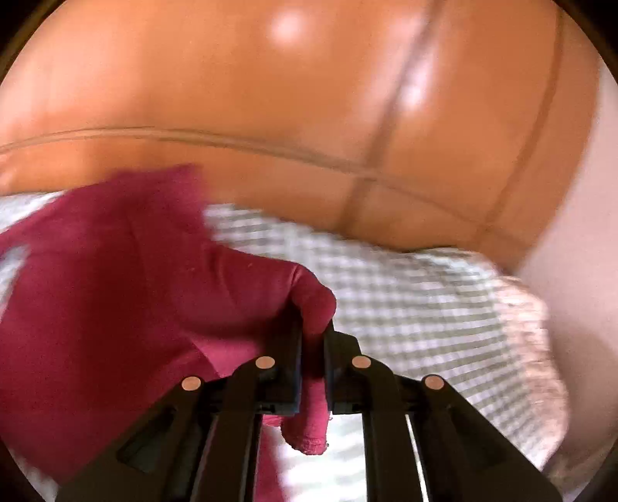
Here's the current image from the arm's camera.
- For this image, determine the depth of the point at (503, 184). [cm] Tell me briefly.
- Approximately 47.1 centimeters.
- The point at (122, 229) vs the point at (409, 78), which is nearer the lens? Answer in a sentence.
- The closer one is the point at (122, 229).
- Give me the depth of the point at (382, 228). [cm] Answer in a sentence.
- It's 56.1 centimeters away.
